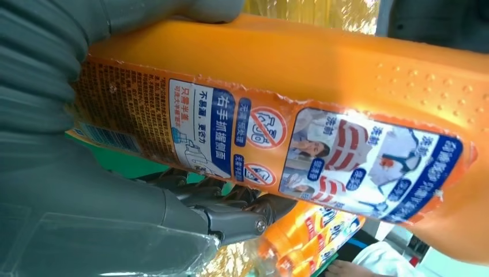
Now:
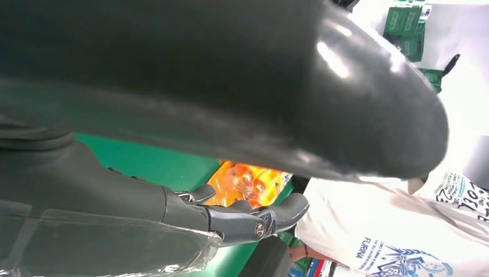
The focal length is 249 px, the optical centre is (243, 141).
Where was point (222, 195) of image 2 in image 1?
[235, 268]
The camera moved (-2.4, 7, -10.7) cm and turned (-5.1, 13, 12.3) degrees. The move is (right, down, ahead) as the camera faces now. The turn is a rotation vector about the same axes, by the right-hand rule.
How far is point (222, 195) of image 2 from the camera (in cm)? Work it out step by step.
In image 1: (235, 268)
Lens distortion: small
Without the rotation = (235, 268) rotated by (5.1, -13, -12.3) degrees = (204, 248)
Parallax in y = 248 - 195 = 53 px
Pixels from centre = 248 - 141 = 107 px
Depth = (focal length · move down - pixels from centre · move ahead) / parallax = (249 · 7 - 107 · (-10.7)) / 53 = (1743 - (-1144.9)) / 53 = 2887.9 / 53 = 54.5 cm
